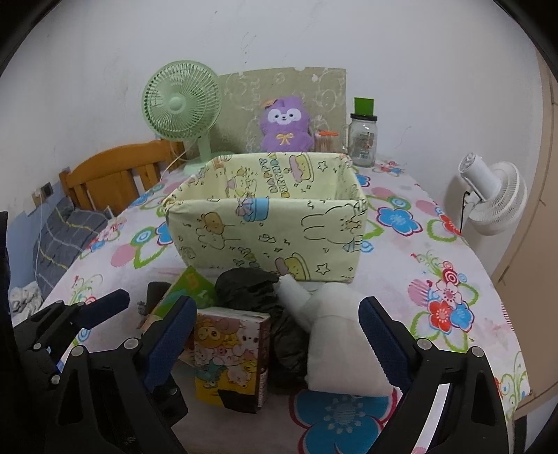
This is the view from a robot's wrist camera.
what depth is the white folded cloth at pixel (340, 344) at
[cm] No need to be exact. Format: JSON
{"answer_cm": 13}
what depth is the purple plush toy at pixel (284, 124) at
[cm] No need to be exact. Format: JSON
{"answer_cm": 51}
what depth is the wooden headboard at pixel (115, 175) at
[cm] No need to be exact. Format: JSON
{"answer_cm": 73}
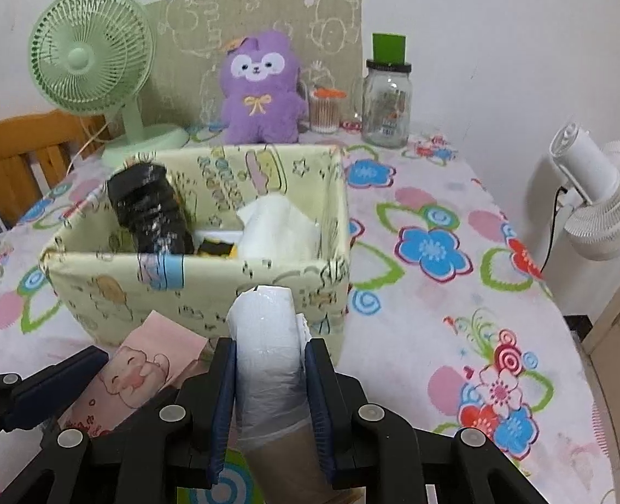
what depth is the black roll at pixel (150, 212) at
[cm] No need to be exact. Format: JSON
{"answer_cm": 21}
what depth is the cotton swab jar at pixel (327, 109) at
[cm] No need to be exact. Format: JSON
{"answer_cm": 55}
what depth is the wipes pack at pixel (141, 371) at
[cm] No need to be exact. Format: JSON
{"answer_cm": 12}
